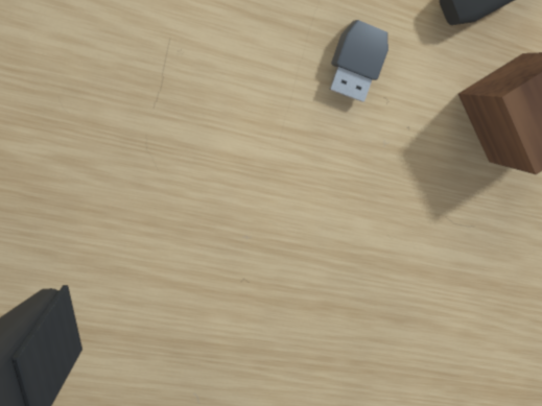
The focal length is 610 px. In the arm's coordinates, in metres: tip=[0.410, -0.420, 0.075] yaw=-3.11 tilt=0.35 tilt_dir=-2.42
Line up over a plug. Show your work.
Plug: pixel (358, 60)
Spot straight below the gripper: (249, 171)
Error right in the image ≈ 0.040 m
Error up in the image ≈ 0.041 m
Image right, in the arm's axes = (cos(yaw), sin(yaw)) = (cos(-3.11), sin(-3.11)) = (-1.000, -0.032)
Image up, in the arm's axes = (-sin(yaw), cos(yaw)) = (0.032, -1.000)
Move = error right × image right + error up × image up = 0.040 × (-1.000, -0.032) + 0.041 × (0.032, -1.000) = (-0.039, -0.042) m
Target = tip + move = (0.410, -0.420) + (-0.039, -0.042) = (0.371, -0.462) m
Distance to move = √((-0.039)² + (-0.042)²) = 0.057 m
Lined up already (within 0.02 m)? 0.057 ≥ 0.02, so no
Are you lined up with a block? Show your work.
Block: pixel (533, 111)
Spot straight below the gripper: (249, 171)
Error right in the image ≈ 0.098 m
Error up in the image ≈ 0.022 m
Image right, in the arm's axes = (cos(yaw), sin(yaw)) = (cos(-3.11), sin(-3.11)) = (-1.000, -0.032)
Image up, in the arm's axes = (-sin(yaw), cos(yaw)) = (0.032, -1.000)
Move = error right × image right + error up × image up = 0.098 × (-1.000, -0.032) + 0.022 × (0.032, -1.000) = (-0.097, -0.025) m
Target = tip + move = (0.410, -0.420) + (-0.097, -0.025) = (0.313, -0.445) m
Distance to move = √((-0.097)² + (-0.025)²) = 0.100 m
Lined up (within 0.02 m)? 0.100 ≥ 0.02, so no
